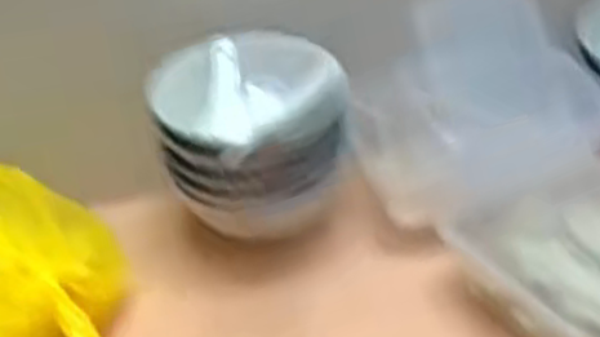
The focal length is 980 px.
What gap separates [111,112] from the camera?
2.939 ft

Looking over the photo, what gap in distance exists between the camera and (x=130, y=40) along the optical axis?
2.936ft

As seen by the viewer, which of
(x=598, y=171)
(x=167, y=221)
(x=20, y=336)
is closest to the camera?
(x=20, y=336)

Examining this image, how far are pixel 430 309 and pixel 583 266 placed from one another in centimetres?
12.6

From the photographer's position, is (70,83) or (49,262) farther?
(70,83)

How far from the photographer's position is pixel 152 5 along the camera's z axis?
0.892 m

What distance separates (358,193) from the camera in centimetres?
84.9

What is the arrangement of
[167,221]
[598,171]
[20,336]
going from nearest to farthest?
[20,336]
[598,171]
[167,221]

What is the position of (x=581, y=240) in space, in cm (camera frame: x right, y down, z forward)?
(20.7, 5.3, 70.2)

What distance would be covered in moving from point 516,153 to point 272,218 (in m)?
0.222

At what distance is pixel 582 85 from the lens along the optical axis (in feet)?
2.682

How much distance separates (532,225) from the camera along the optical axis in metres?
0.729

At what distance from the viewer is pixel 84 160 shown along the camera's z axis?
2.920 ft

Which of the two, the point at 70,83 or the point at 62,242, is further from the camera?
the point at 70,83

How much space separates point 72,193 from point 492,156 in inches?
14.65

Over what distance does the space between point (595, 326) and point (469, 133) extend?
0.731 ft

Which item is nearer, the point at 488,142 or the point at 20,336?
the point at 20,336

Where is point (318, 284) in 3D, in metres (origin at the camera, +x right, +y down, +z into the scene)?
(0.015, 0.096, 0.810)

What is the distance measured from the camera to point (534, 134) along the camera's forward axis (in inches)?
30.99

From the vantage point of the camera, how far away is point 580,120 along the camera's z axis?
0.790 metres

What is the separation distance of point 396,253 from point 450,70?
0.160 metres

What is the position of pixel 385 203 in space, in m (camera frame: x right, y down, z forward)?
(0.073, 0.030, 0.834)

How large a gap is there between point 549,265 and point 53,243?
36.1 centimetres
